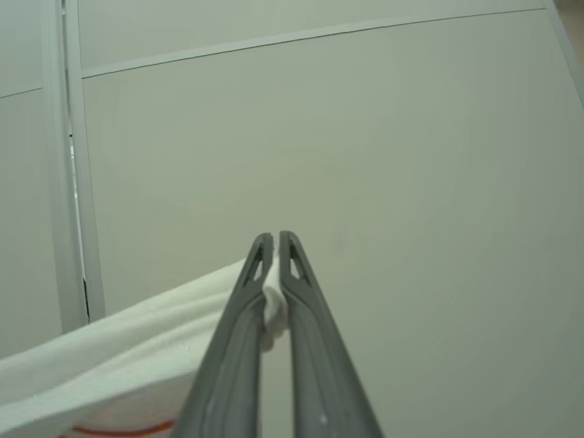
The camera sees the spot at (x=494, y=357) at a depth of 55.8 centimeters.
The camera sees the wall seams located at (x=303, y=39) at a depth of 62.0 centimeters.
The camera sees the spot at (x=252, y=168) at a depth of 57.4 centimeters.
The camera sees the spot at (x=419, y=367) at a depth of 54.4 centimeters.
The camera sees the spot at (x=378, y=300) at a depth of 55.5 centimeters.
